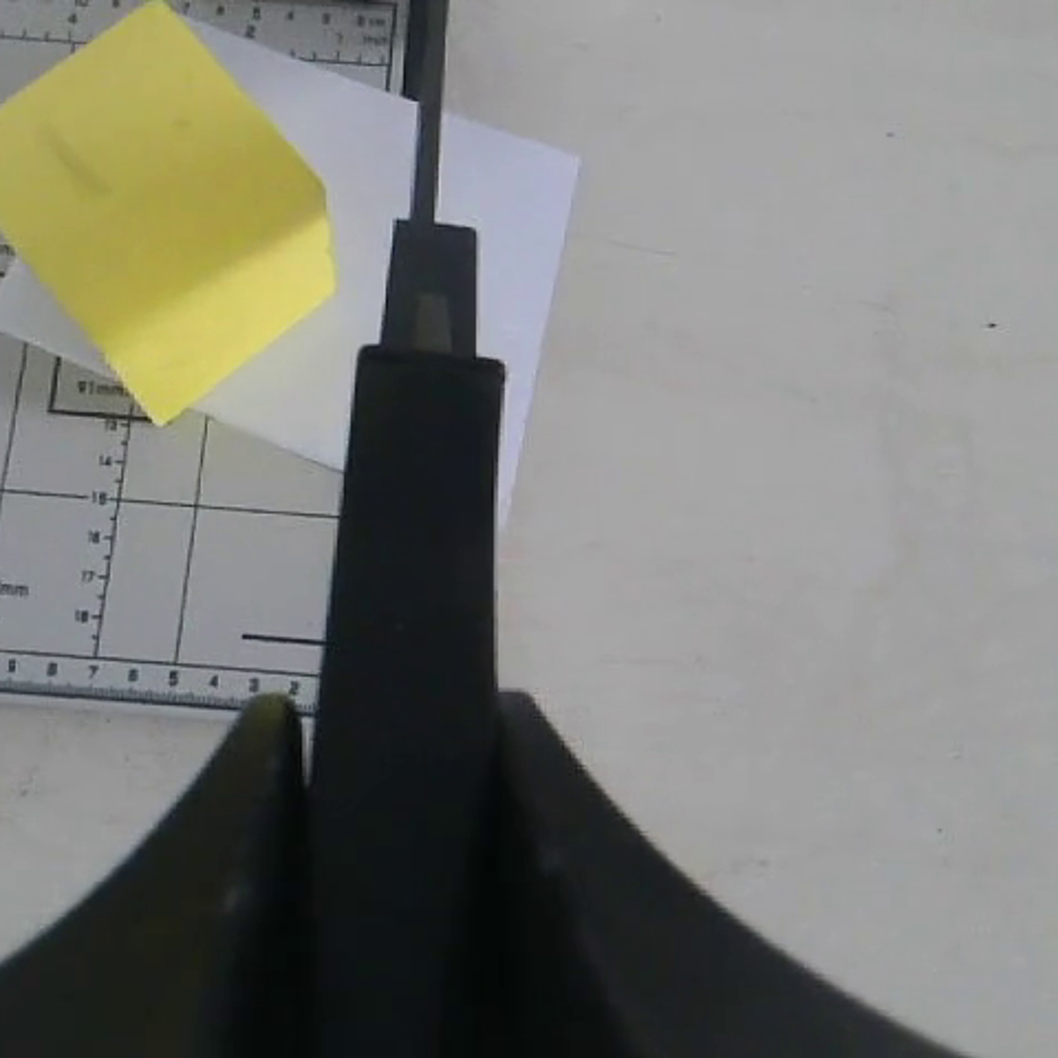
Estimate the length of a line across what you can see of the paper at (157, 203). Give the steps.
Real size ≈ 7.8 cm
Endpoints: (51, 71), (270, 342)
Size in the image = √((270 − 51)² + (342 − 71)²) = 348 px
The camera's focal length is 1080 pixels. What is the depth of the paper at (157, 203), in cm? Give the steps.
Depth = focal length × real size ÷ size in the image = 1080 × 7.8 ÷ 348 = 24.2 cm
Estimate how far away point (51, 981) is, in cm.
6.5
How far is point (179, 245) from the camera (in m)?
0.23
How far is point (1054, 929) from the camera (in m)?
0.28
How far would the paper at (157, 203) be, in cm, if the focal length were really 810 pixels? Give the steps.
Depth = focal length × real size ÷ size in the image = 810 × 7.8 ÷ 348 = 18.2 cm
